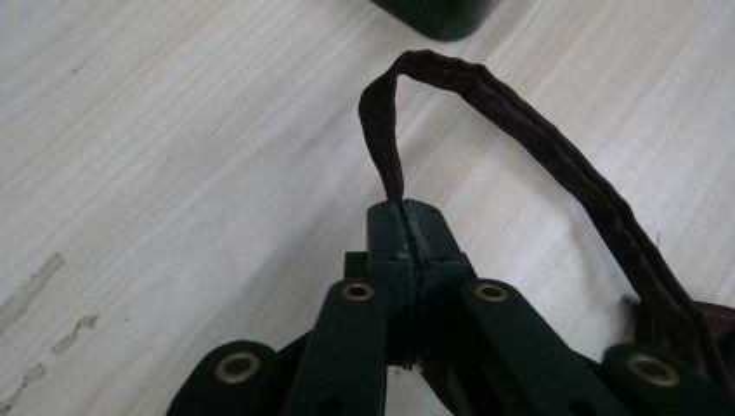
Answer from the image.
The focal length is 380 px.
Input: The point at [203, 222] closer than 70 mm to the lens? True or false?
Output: False
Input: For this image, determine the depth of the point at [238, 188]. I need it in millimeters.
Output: About 149 mm
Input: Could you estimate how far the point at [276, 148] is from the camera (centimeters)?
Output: About 15.3 cm
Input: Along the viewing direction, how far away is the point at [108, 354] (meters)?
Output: About 0.134 m
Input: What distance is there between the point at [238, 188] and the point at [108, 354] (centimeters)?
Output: About 7.5 cm
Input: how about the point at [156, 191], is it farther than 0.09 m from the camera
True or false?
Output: True
